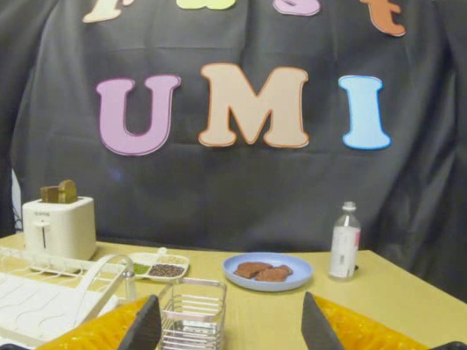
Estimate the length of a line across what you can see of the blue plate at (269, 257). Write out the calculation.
Real size ≈ 20.4 cm
Edge pixels: (224, 272), (312, 272)
Apparent size = 312 - 224 = 88 px
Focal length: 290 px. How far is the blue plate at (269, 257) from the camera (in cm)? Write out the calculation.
Distance from the camera = focal length · real size / apparent size = 290 · 20.4 / 88 = 67.2 cm
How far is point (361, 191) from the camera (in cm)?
93.6
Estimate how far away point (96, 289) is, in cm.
45.5
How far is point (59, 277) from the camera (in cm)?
47.7
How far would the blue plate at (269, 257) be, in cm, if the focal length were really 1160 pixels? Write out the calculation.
Distance from the camera = focal length · real size / apparent size = 1160 · 20.4 / 88 = 268.9 cm
